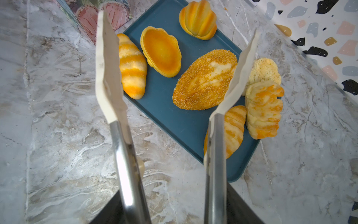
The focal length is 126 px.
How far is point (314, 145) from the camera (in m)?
0.33
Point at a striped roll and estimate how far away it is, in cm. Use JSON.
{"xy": [132, 65], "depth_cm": 24.0}
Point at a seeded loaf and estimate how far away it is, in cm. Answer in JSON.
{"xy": [205, 79], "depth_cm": 23.5}
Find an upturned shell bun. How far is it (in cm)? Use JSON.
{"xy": [161, 51], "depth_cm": 24.0}
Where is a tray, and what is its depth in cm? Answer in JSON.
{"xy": [174, 120], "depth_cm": 27.2}
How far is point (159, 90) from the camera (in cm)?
27.6
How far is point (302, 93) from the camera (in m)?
0.35
